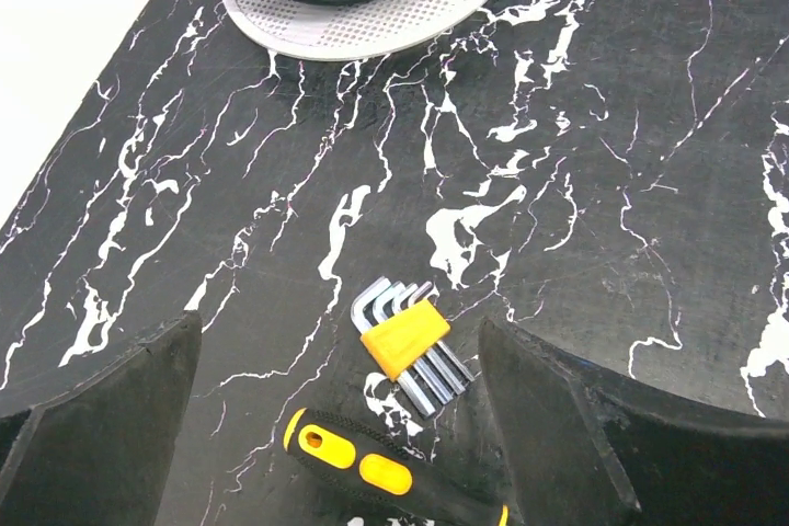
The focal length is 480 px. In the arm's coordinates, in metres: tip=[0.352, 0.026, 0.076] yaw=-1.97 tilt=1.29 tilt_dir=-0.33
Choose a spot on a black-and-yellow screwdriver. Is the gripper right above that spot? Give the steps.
Black-and-yellow screwdriver: pixel (345, 452)
Going straight down, the gripper lands at: (370, 363)
Gap right in the picture ≈ -0.005 m
Gap up in the picture ≈ -0.037 m
Picture right, in the arm's axes = (cos(yaw), sin(yaw)) = (cos(-1.97), sin(-1.97)) = (-0.389, -0.921)
Picture up, in the arm's axes = (-sin(yaw), cos(yaw)) = (0.921, -0.389)
Move = gap right · picture right + gap up · picture up = -0.005 · (-0.389, -0.921) + (-0.037) · (0.921, -0.389) = (-0.032, 0.019) m
New position = tip + move = (0.352, 0.026) + (-0.032, 0.019) = (0.320, 0.045) m
Length of the move = √((-0.032)² + 0.019²) = 0.037 m
Lined up (within 0.02 m)? 0.037 ≥ 0.02, so no
